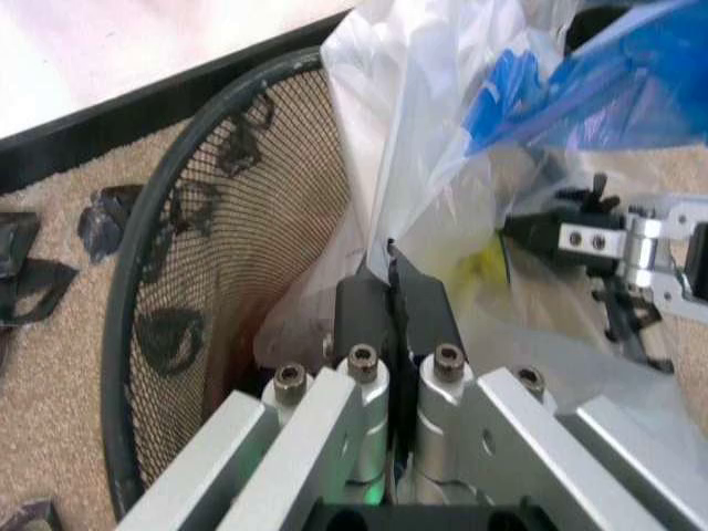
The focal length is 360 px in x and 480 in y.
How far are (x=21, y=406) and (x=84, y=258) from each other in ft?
0.386

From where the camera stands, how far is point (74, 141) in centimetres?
39.4

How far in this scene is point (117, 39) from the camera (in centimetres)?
36.4

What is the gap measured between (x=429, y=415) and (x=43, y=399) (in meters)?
0.397

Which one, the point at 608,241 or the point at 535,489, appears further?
the point at 608,241

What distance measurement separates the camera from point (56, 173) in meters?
0.401

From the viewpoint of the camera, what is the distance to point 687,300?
0.516 feet

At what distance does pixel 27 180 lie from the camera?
387 millimetres

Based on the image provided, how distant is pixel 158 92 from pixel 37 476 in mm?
317

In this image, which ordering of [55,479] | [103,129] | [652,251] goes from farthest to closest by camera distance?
1. [103,129]
2. [55,479]
3. [652,251]

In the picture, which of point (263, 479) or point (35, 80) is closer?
point (263, 479)

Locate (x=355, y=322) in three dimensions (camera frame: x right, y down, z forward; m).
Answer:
(0.001, 0.012, 0.104)

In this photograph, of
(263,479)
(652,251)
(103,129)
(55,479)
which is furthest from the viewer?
(103,129)

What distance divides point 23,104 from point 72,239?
10.5 cm

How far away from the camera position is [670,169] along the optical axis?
645mm

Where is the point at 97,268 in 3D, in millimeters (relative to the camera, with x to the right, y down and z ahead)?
(-272, 0, 381)

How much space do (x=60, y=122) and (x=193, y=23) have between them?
0.161m

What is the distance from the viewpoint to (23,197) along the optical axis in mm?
385

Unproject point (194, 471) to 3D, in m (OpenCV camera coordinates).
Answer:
(-0.029, 0.028, 0.066)

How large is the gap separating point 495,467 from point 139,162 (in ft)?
1.570

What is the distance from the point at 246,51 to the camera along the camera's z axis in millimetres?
470

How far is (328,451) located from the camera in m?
0.068

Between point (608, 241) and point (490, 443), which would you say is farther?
point (608, 241)
